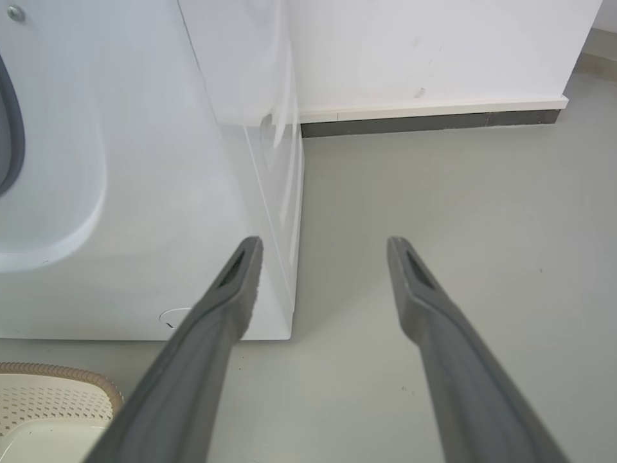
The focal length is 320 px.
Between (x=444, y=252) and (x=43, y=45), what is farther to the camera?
(x=444, y=252)

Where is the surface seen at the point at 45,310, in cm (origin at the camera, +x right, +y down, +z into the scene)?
(-35.2, 10.6, 42.6)

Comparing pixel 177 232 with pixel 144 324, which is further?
pixel 144 324

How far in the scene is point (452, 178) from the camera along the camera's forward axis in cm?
71.4

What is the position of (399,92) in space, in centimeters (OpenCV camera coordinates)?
(22.4, -34.7, 77.5)

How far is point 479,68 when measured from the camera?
717mm

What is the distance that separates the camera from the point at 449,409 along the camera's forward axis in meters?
0.06

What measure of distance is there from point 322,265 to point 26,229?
16.57 inches

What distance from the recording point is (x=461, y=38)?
67.1 centimetres

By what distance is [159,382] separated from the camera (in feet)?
0.21

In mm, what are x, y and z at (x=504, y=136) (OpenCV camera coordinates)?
(506, -246, 795)

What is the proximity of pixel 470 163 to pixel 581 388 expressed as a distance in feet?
1.66

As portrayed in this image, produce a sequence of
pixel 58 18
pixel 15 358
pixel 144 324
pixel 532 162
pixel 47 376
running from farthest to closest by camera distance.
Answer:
pixel 532 162 → pixel 15 358 → pixel 144 324 → pixel 47 376 → pixel 58 18

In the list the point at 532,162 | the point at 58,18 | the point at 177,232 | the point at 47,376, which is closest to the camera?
the point at 58,18

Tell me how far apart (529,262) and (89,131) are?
0.65 meters

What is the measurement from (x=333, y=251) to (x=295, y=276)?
0.11 metres

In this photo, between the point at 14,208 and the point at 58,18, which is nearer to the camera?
the point at 58,18

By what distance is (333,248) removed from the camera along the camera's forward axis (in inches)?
24.37

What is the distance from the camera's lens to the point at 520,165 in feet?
2.36

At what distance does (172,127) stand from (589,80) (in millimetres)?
1291

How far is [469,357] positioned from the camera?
2.66 inches

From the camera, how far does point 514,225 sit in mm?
608

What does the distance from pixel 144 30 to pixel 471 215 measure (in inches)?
25.01
